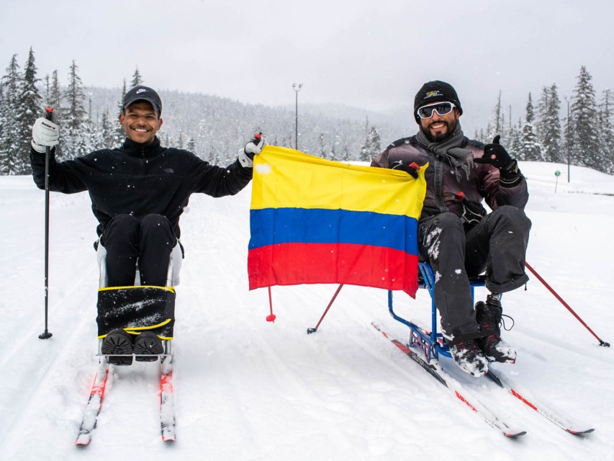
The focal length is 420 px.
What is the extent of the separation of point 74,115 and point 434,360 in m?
52.5

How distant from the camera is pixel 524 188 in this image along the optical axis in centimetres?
329

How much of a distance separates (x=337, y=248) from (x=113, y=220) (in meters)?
1.71

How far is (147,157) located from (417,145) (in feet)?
7.56

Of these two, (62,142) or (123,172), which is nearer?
(123,172)

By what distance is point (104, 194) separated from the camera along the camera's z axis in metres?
3.29

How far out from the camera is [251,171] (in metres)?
3.61

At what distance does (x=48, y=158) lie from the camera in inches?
127

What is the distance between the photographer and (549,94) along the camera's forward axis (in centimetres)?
5496

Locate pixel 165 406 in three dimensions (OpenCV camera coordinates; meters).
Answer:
(-0.82, 1.02, 2.46)

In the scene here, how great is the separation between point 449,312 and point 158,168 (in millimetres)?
2462

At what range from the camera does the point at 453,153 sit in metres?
3.45

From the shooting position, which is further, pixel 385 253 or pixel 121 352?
pixel 385 253

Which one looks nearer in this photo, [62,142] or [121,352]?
[121,352]

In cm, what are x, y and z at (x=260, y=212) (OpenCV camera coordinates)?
(-38, -15, 354)

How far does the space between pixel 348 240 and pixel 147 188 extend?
165 cm

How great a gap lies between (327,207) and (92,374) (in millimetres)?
2120

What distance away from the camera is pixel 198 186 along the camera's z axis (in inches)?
141

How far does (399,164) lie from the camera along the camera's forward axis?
3.65 metres

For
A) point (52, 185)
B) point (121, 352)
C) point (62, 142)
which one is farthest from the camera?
point (62, 142)

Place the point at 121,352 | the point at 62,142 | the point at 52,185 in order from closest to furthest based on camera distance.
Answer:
the point at 121,352 → the point at 52,185 → the point at 62,142

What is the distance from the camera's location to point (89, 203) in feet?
58.6

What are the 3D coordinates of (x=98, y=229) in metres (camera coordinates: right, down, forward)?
(-1.64, -0.01, 3.37)
